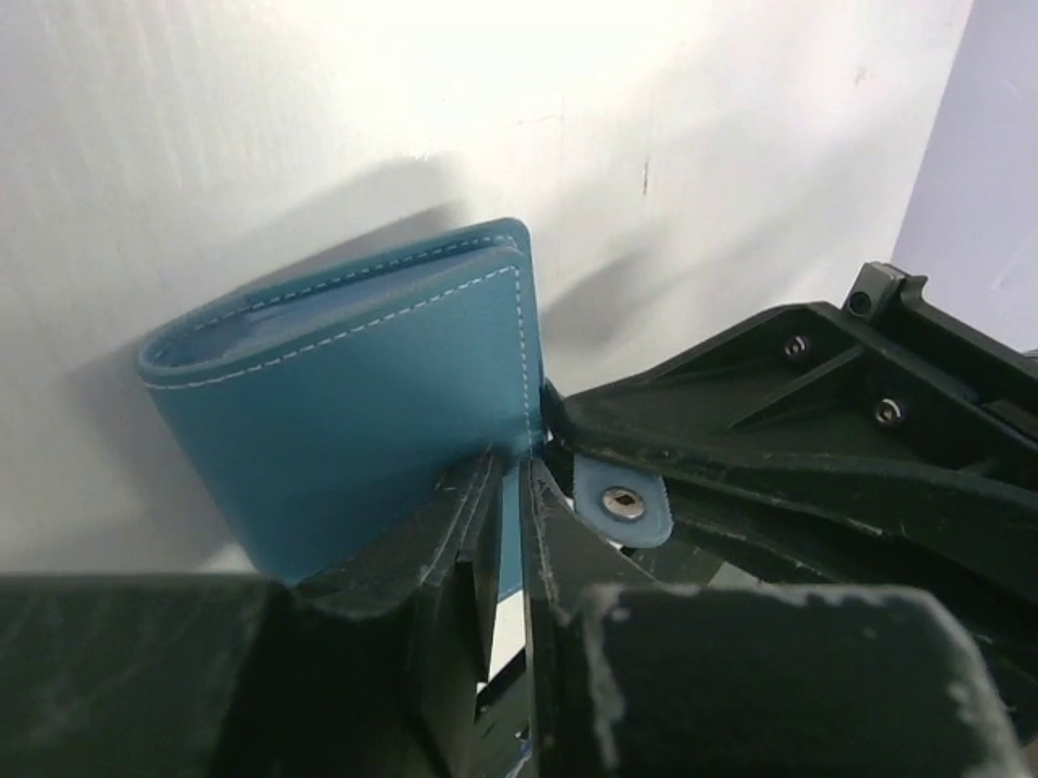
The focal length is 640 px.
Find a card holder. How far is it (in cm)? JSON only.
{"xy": [318, 396], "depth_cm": 11.7}
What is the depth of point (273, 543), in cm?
13.1
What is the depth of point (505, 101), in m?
0.157
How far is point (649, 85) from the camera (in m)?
0.202
